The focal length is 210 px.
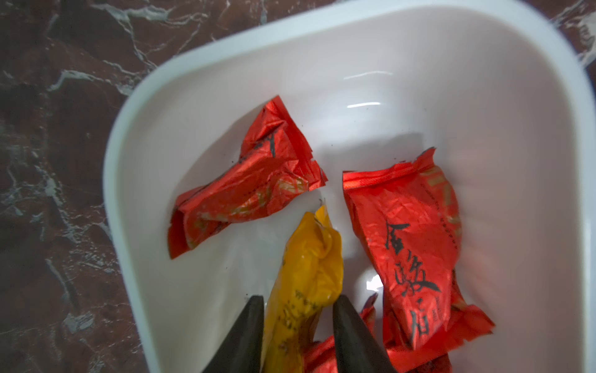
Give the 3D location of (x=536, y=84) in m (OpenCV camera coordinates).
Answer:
(0.072, -0.029, 0.063)

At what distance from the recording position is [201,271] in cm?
11.8

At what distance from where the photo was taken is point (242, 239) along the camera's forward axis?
0.469 ft

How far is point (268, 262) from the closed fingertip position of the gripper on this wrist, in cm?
5.3

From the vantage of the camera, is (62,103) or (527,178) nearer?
(527,178)

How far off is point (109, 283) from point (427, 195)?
23.6cm

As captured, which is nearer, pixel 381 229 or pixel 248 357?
pixel 248 357

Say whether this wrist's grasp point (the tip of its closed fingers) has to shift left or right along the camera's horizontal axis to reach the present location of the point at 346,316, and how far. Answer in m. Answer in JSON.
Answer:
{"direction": "right", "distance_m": 0.018}

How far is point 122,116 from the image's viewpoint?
0.076 m

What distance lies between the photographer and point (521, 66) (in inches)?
2.48

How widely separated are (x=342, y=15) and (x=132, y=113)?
3.09 inches

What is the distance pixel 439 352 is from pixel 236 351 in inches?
3.72

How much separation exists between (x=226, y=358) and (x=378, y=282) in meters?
0.107

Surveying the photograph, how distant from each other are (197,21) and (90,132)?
10.9 cm

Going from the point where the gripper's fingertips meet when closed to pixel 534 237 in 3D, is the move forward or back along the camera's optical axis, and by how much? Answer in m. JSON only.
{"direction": "back", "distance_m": 0.019}

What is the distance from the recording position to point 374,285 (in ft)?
0.452

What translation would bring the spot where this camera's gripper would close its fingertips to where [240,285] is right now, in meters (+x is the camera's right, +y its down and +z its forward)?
(-0.040, 0.016, 0.052)

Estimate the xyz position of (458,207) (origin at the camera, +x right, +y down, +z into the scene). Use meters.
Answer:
(0.086, 0.011, 0.112)

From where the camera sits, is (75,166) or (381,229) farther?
(75,166)

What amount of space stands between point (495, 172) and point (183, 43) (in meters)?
0.183

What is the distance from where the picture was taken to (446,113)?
0.330 feet

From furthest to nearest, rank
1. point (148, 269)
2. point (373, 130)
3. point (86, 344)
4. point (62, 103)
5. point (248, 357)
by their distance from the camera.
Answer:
point (86, 344)
point (62, 103)
point (373, 130)
point (148, 269)
point (248, 357)

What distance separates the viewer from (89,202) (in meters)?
0.161

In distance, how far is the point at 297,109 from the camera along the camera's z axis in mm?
116

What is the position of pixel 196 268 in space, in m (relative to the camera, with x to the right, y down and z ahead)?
(-0.056, 0.042, 0.115)

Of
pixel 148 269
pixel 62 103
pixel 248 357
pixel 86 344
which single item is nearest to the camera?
pixel 248 357

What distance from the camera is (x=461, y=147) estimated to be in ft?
0.333
